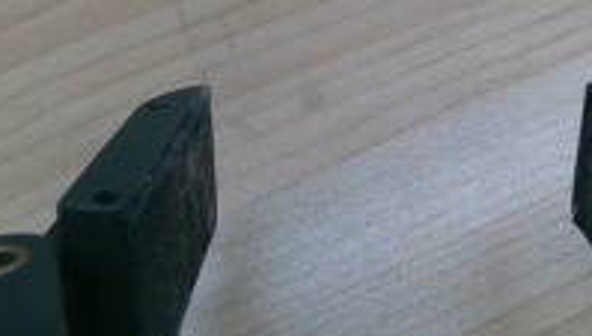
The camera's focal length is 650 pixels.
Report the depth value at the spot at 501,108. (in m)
The depth is 0.138m.
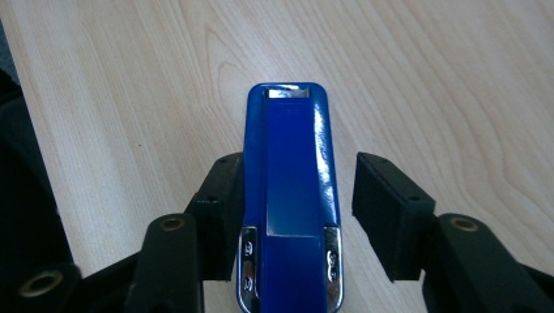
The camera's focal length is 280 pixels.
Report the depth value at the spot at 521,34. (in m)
The depth is 0.185m.
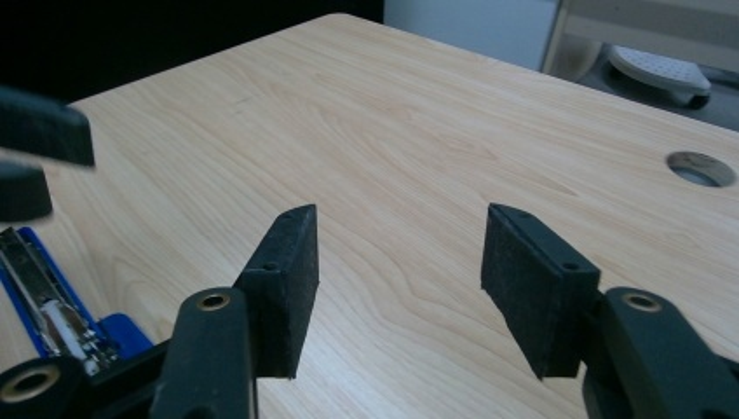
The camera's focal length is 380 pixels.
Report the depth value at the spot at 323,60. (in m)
The depth is 0.494m.
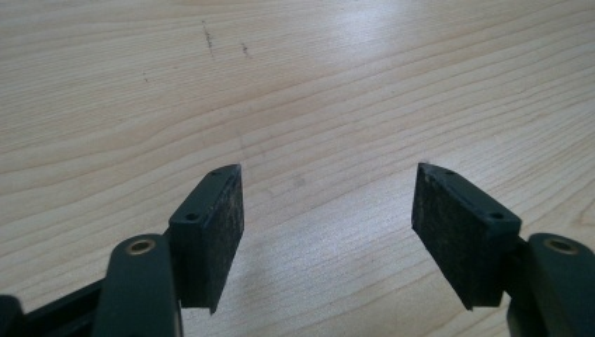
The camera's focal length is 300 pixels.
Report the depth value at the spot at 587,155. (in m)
The depth is 0.160m.
